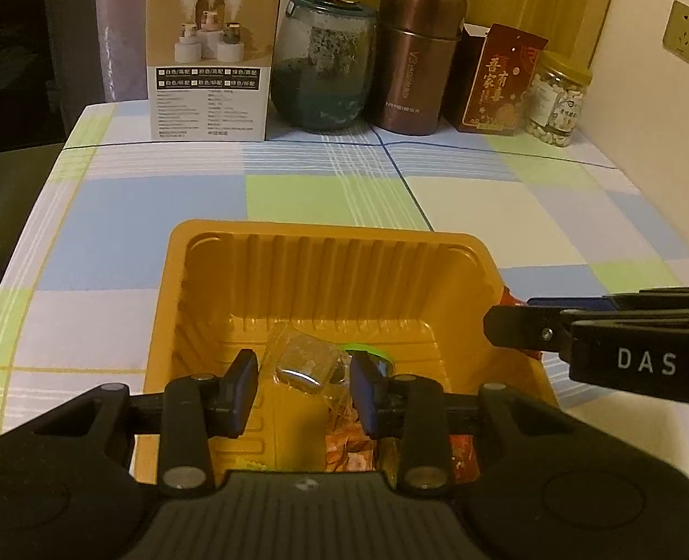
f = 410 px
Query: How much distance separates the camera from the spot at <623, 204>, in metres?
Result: 0.509 metres.
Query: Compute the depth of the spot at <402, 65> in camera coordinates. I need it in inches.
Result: 17.8 inches.
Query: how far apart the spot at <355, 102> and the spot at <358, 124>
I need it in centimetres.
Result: 5.7 centimetres.
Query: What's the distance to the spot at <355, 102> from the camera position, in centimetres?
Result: 46.0 centimetres.
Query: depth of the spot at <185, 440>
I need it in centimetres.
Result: 7.1 centimetres.
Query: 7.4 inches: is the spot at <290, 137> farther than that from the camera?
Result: Yep.
